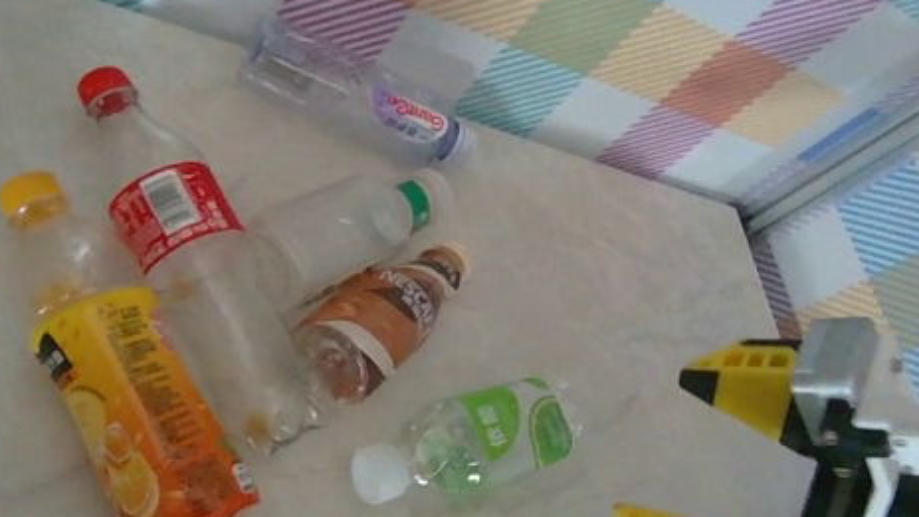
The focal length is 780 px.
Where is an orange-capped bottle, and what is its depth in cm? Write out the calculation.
Position in the image: (171, 474)
Edges: (56, 386), (162, 333)
Size in pixels = √((162 - 56)² + (386 - 333)²) = 119 px
Physical size ≈ 5.3 cm
Depth = focal length · physical size / size in pixels = 780 · 5.3 / 119 = 34.7 cm
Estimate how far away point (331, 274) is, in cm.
46.4
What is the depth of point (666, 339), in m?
0.69
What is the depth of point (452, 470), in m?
0.45
